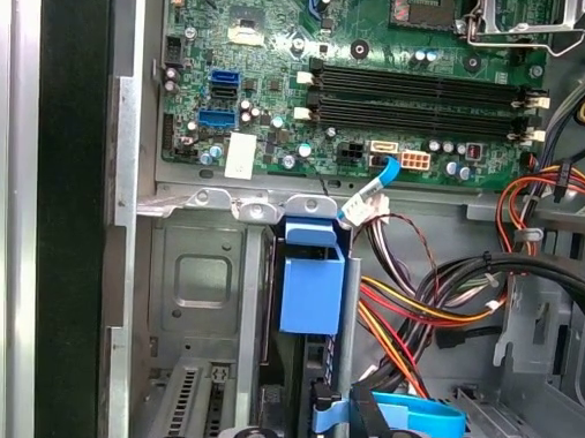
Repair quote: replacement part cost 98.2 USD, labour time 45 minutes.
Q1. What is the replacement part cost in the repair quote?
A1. The replacement part costs 98.2 USD.

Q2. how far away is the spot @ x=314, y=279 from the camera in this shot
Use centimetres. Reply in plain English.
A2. Around 15.5cm.

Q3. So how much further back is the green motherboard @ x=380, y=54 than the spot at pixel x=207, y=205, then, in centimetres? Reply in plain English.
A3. 14.1cm, approximately.

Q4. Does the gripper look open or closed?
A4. Can't tell from this view

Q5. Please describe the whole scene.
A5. This is a view into an open desktop computer with a metal case. A green circuit board with memory slots and connectors runs along the top, and bundles of coloured cables fill the lower right. A blue plastic piece sits near the middle, beside bare metal bays.

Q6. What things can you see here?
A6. I can see a metal case, a green circuit board, memory slots, coloured cables, white labels and blue plastic parts.

